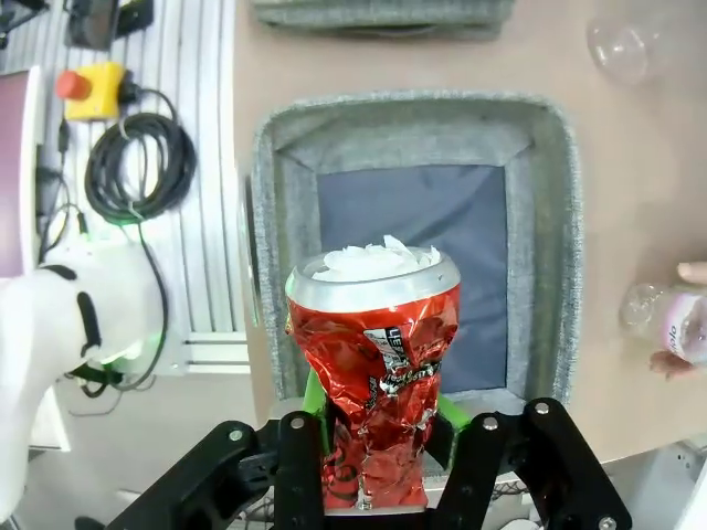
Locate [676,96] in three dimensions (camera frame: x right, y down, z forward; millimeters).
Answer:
(348, -191, 301)

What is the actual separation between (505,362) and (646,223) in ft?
0.674

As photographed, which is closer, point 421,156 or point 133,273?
point 421,156

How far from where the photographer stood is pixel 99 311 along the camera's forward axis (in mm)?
368

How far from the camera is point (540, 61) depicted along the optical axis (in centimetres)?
30.8

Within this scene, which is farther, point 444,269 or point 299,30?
point 299,30

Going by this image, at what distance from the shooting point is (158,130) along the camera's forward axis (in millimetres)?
455

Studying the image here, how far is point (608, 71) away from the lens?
0.304 m

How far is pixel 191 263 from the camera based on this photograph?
19.50 inches

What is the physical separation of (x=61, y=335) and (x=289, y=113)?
0.289 metres

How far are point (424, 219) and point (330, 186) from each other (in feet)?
0.274

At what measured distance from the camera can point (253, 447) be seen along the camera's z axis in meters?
0.100

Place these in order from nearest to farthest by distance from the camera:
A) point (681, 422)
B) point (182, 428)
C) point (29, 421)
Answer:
point (29, 421) → point (681, 422) → point (182, 428)

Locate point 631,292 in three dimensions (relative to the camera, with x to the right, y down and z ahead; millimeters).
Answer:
(282, 19, 340)

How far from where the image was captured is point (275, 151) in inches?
11.22

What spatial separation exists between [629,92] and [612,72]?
0.026 metres

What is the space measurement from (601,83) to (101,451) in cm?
161.5

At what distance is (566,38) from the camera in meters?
0.301

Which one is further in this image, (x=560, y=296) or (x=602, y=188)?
(x=602, y=188)

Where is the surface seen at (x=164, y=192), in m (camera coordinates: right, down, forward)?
(-0.236, -0.100, 0.454)

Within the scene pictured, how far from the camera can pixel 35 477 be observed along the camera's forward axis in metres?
1.188

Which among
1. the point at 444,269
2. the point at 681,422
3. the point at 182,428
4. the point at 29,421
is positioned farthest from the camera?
the point at 182,428

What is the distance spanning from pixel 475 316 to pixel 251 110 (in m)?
0.268
